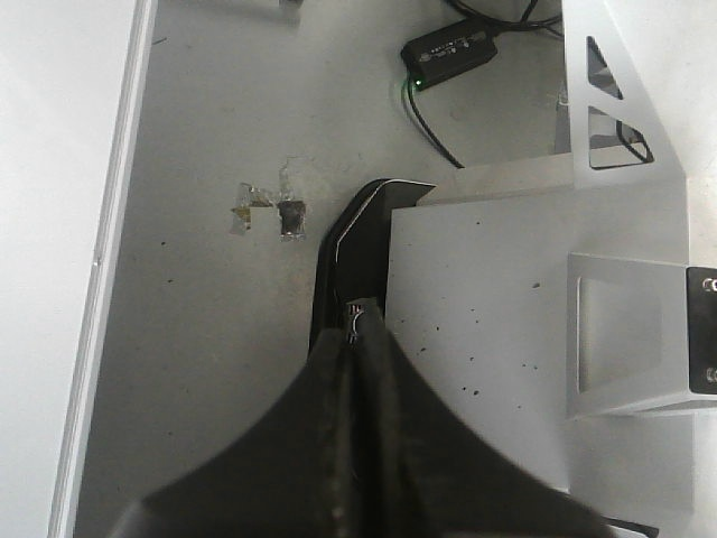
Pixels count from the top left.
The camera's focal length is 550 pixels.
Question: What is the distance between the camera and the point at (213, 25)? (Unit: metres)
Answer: The depth is 1.073m.

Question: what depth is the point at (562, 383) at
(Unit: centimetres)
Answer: It's roughly 53.9cm from the lens.

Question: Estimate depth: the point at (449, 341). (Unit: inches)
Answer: The point at (449, 341) sits about 28.0in away.

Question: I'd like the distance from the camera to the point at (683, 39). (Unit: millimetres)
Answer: 404mm or so.

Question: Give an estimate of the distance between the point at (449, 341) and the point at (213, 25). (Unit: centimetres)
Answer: It's about 77.1cm.

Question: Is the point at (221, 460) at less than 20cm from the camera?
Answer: yes

